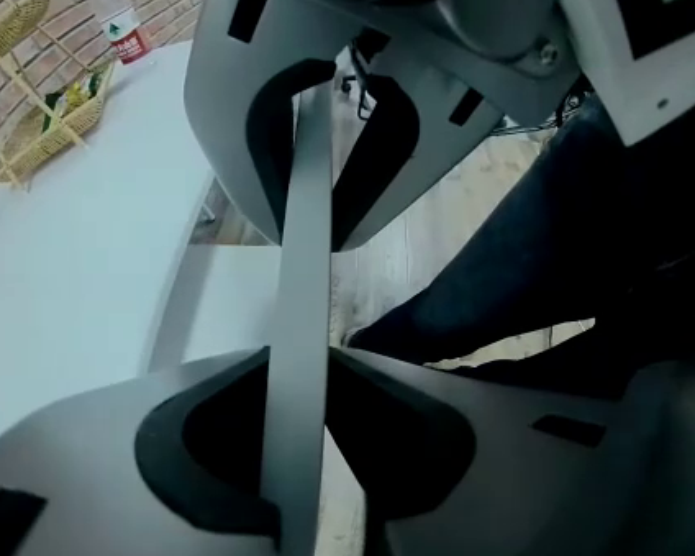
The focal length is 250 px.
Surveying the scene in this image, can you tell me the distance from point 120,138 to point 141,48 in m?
0.21

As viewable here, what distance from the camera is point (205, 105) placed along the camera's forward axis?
0.210ft

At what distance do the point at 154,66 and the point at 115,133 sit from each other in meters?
0.20

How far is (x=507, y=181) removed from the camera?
3.767ft

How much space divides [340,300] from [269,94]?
2.848 feet

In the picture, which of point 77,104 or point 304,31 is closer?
point 304,31

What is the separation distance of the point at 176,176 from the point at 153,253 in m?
0.09

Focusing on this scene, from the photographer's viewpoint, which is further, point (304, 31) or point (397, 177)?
point (397, 177)

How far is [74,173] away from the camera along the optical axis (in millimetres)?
180

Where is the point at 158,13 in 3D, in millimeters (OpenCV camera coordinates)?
(-638, -925, 399)

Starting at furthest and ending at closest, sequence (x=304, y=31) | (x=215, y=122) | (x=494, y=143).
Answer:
(x=494, y=143)
(x=215, y=122)
(x=304, y=31)

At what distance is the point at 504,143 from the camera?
49.32 inches

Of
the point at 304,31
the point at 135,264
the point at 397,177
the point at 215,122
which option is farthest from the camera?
the point at 135,264

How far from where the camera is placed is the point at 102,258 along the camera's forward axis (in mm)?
160

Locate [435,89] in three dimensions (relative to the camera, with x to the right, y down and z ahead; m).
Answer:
(0.033, -0.061, 0.068)

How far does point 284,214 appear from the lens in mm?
108

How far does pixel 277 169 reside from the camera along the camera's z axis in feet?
0.30

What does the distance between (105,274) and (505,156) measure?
1668mm

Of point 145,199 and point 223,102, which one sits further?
point 145,199

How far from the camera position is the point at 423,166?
0.313 ft

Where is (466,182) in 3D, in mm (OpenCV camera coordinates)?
(590, -434, 1122)

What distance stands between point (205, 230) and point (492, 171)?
1441mm

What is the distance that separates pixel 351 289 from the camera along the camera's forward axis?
938 mm
